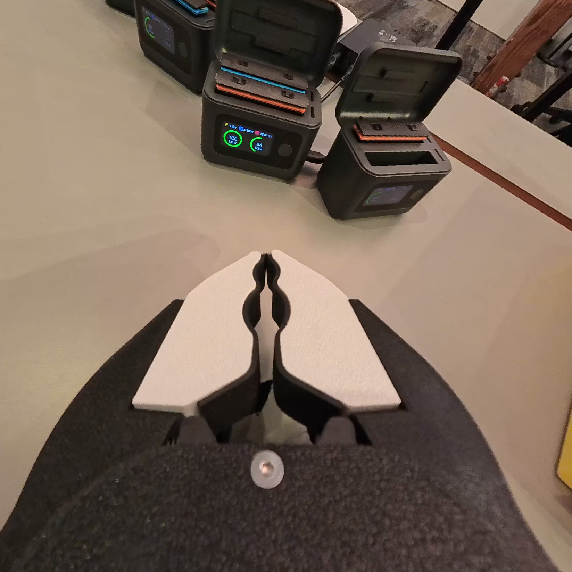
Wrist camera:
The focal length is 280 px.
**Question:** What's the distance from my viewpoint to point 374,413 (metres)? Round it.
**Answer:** Depth: 0.07 m.

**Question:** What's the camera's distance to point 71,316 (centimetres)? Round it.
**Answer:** Approximately 13 cm.

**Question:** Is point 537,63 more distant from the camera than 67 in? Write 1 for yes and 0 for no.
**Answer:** 1

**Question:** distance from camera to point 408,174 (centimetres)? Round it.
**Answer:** Depth: 18 cm.

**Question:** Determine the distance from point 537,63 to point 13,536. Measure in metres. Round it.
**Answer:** ~4.20 m

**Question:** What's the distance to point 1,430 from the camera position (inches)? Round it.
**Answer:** It's roughly 4 in from the lens.

